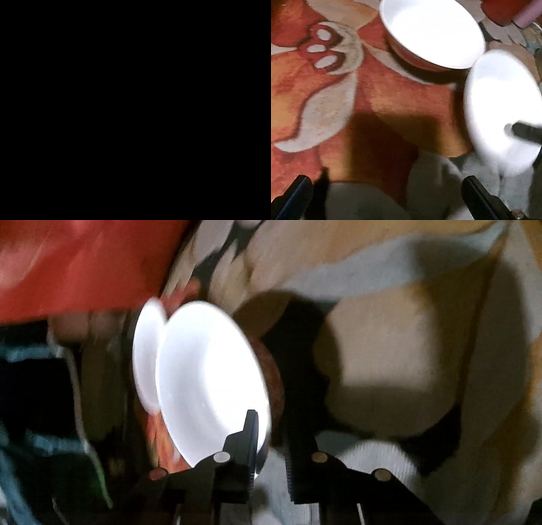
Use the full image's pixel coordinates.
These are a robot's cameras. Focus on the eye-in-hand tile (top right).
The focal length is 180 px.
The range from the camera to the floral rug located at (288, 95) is 0.14 m.
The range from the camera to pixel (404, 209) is 0.14 m.
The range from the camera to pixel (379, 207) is 0.14 m.
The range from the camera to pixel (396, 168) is 0.15 m.
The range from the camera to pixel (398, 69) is 0.18 m.
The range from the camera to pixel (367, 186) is 0.14 m.
